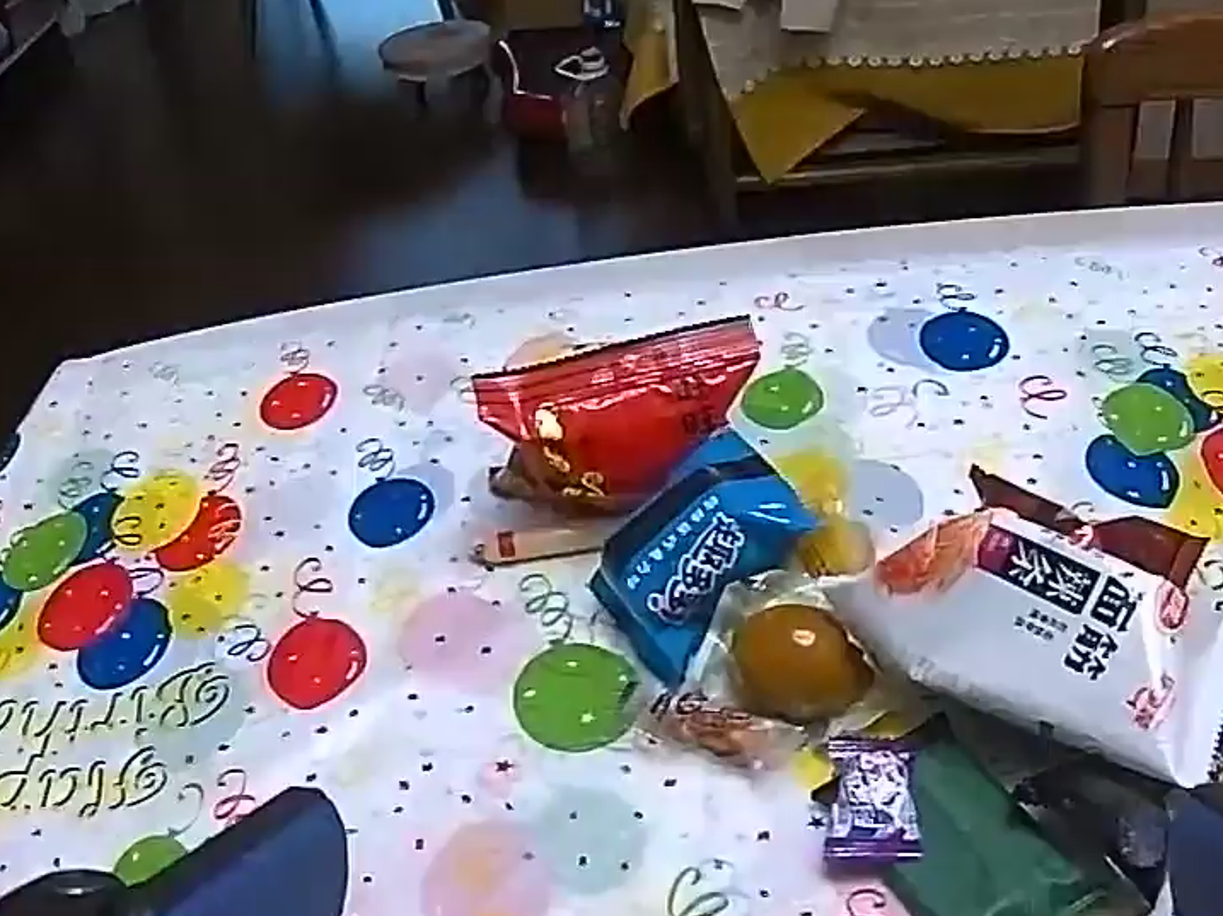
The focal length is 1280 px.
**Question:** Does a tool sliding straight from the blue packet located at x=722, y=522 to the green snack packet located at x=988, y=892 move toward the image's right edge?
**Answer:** yes

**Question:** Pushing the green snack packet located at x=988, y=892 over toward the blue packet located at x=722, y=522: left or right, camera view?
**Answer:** left

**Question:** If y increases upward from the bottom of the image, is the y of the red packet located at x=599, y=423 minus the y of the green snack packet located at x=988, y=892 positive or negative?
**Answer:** positive

